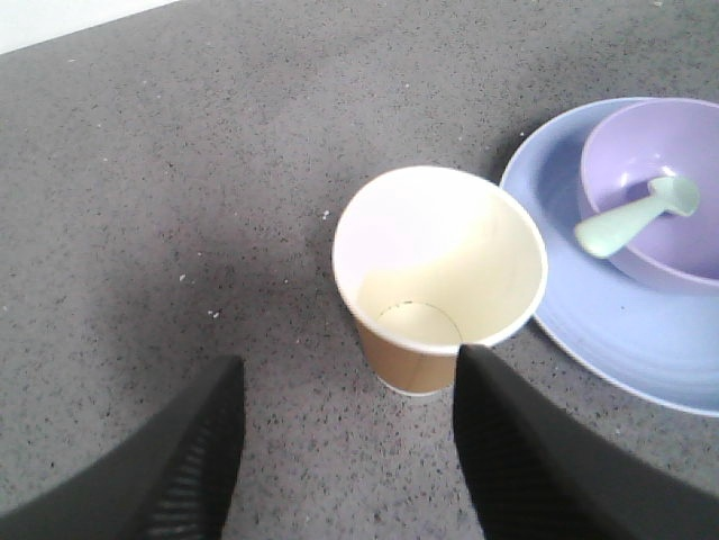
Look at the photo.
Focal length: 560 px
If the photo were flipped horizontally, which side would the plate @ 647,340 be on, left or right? left
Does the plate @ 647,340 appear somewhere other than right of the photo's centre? no
